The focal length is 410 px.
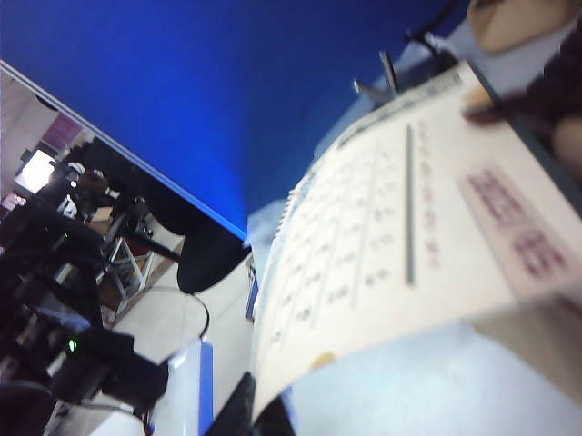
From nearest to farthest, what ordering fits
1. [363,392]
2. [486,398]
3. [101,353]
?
[486,398] → [363,392] → [101,353]

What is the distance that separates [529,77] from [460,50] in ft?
0.42

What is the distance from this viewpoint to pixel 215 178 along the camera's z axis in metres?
0.56

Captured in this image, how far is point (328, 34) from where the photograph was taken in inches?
19.72

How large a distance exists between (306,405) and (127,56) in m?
0.42

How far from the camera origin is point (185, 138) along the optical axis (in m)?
0.53

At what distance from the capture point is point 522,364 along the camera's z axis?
9.53 inches

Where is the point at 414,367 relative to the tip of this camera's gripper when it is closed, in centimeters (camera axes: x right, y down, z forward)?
(9.3, 7.1, 20.1)

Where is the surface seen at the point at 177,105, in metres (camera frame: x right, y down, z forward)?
(-0.146, -0.136, 0.510)

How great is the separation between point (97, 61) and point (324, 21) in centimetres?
26.5

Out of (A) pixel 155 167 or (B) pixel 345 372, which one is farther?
(A) pixel 155 167

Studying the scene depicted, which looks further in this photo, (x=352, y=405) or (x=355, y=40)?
(x=355, y=40)

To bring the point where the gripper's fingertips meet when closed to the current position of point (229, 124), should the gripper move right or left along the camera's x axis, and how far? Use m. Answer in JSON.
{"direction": "left", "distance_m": 0.077}

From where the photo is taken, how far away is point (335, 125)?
1.831 feet

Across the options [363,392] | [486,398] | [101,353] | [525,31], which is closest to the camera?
[486,398]

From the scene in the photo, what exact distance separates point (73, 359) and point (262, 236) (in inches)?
10.17

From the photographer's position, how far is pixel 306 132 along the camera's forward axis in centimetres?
55.6

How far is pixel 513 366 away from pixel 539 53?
0.29m

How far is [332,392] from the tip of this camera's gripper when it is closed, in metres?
0.27

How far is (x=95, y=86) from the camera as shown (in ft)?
1.58

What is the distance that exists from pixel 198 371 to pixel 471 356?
0.38 meters

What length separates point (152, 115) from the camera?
510 mm

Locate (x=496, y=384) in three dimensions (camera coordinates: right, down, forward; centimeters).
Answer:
(11.9, 10.0, 24.8)

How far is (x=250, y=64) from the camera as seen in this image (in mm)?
502

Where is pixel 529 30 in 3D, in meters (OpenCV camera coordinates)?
(0.223, -0.178, 0.395)

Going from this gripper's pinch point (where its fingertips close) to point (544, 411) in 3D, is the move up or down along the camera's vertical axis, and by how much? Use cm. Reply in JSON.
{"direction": "down", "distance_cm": 6.7}

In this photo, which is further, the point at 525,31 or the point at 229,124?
the point at 229,124
